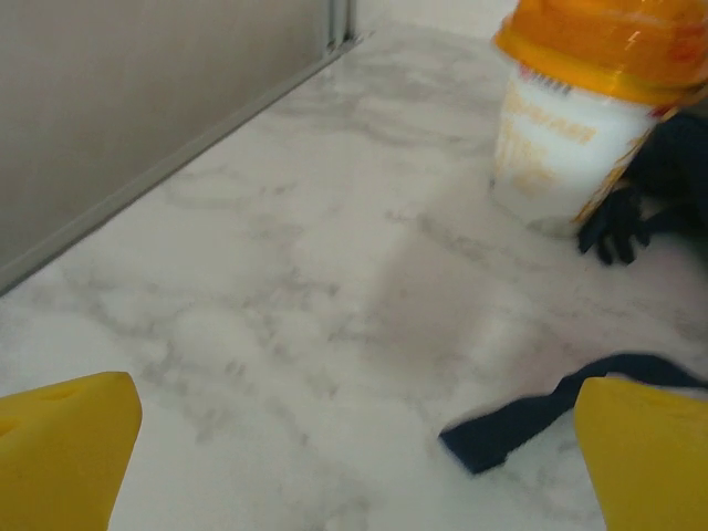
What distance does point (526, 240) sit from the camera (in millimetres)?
250

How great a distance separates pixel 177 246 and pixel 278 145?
0.116 m

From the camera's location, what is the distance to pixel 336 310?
212mm

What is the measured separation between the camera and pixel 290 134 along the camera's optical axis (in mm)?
327

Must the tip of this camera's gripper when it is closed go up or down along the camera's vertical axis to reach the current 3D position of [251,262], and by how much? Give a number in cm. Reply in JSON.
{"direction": "up", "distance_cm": 3.0}

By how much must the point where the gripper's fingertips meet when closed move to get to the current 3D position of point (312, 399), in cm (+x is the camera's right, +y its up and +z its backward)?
(-1.8, -2.7, -8.4)

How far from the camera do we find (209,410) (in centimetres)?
17.5

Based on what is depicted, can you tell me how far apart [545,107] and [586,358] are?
11.9 cm

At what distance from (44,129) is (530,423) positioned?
317 millimetres

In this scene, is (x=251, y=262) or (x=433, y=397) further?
(x=251, y=262)

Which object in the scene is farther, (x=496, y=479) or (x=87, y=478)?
(x=496, y=479)

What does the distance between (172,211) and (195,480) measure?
0.161 m

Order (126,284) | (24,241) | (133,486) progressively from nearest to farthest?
1. (133,486)
2. (126,284)
3. (24,241)

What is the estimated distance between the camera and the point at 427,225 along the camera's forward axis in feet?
0.846

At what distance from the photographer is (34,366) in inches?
7.35

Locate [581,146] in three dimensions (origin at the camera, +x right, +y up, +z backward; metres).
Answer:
(0.108, 0.055, -0.203)

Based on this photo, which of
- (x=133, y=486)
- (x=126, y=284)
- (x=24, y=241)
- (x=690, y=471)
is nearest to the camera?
(x=690, y=471)

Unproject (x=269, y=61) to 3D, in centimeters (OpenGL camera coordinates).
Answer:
(-8.4, 20.5, -43.7)

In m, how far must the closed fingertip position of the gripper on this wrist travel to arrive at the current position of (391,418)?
0.087

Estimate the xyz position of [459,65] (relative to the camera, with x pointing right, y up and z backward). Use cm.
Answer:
(10.7, 19.7, -42.9)

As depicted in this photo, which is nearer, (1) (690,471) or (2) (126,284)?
(1) (690,471)

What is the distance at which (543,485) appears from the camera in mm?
158

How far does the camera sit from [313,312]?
211mm

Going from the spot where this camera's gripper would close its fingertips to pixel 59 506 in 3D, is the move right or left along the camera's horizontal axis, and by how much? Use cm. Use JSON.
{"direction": "left", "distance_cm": 5.0}

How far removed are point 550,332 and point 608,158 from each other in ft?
0.282

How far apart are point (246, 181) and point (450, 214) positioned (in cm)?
13.3

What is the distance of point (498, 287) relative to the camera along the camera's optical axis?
0.739 feet
